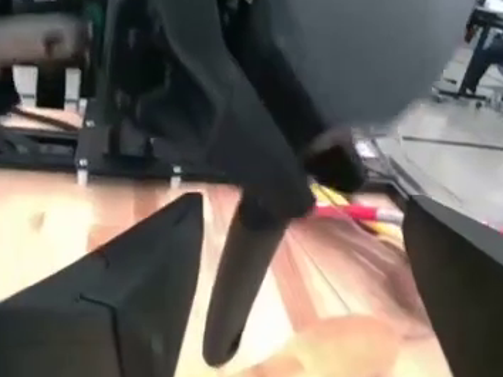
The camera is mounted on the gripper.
Question: which way to nudge the arm for the wooden spoon at column 341, row 352, left or right
Reply in plain English.
Answer: Should be right.

Question: How far is the wooden spoon at column 341, row 352 in front of your fingers, counting only the gripper's forward direction? Round it. Reply in plain English.
Answer: About 17 centimetres.

Question: Should the gripper go up or down in the onboard camera view so it's aimed squarely at the wooden spoon at column 341, row 352? Reply in plain English.
Answer: In the picture, down.

